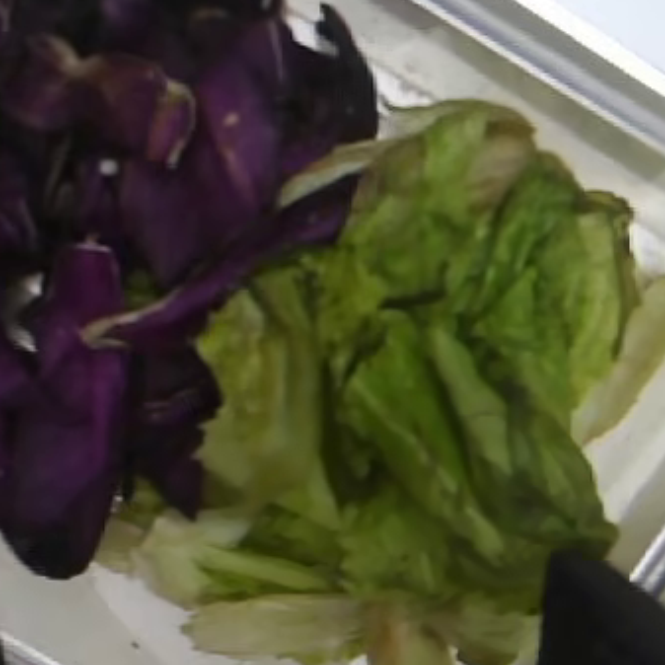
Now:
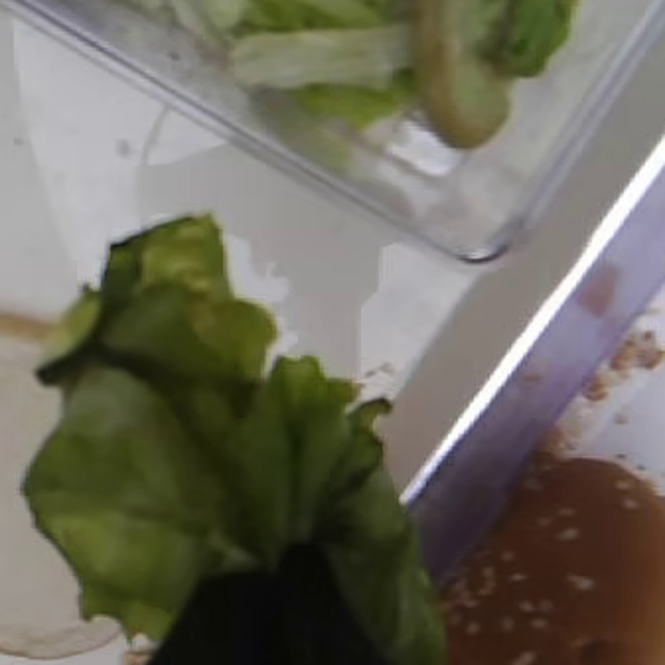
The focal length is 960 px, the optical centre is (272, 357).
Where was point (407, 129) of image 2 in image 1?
[358, 658]
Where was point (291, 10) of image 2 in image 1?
[247, 583]
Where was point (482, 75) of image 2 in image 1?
[426, 647]
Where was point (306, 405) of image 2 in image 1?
moved
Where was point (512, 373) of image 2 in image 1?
out of view
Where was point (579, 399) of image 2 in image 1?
out of view
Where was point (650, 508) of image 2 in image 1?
out of view
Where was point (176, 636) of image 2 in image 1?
on the gripper
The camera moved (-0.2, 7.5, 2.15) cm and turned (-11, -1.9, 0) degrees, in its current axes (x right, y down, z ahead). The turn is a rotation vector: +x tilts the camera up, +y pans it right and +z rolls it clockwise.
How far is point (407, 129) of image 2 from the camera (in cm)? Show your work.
In image 1: (358, 658)
Lens distortion: small
Without the rotation = (358, 658) rotated by (11, 1.9, 0) degrees = (386, 465)
Parallax in y = 465 - 129 = 336 px
Pixels from centre = 465 - 357 = 108 px
Depth = (focal length · move down - pixels from centre · move ahead) / parallax = (960 · 7.5 - 108 · 2.15) / 336 = (7200 - 232.2) / 336 = 6967.8 / 336 = 20.7 cm
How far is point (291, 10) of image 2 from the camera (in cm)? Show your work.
In image 1: (247, 583)
Lens distortion: small
Without the rotation = (247, 583) rotated by (11, 1.9, 0) degrees = (279, 395)
Parallax in y = 395 - 10 = 385 px
Pixels from centre = 395 - 357 = 38 px
Depth = (focal length · move down - pixels from centre · move ahead) / parallax = (960 · 7.5 - 38 · 2.15) / 385 = (7200 - 81.7) / 385 = 7118.3 / 385 = 18.5 cm
